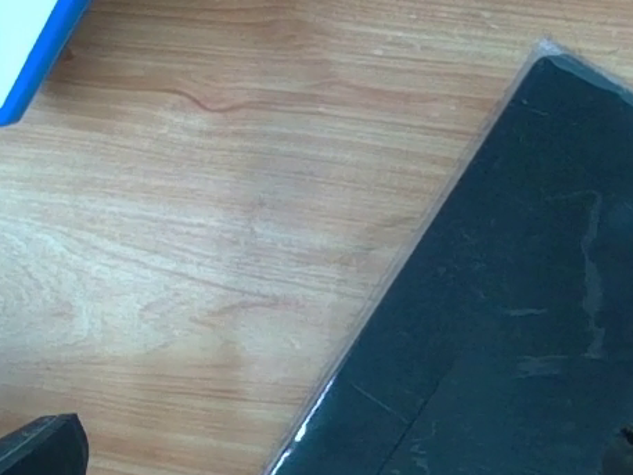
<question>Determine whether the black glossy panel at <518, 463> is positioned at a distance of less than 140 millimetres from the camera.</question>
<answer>No.</answer>
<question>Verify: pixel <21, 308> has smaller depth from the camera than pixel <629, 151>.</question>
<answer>No.</answer>
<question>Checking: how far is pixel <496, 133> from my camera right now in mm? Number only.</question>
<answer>277</answer>
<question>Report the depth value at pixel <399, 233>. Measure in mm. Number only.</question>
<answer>290</answer>
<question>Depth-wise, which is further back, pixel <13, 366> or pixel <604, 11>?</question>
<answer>pixel <13, 366></answer>
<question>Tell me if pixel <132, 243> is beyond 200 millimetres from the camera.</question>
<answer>Yes.</answer>
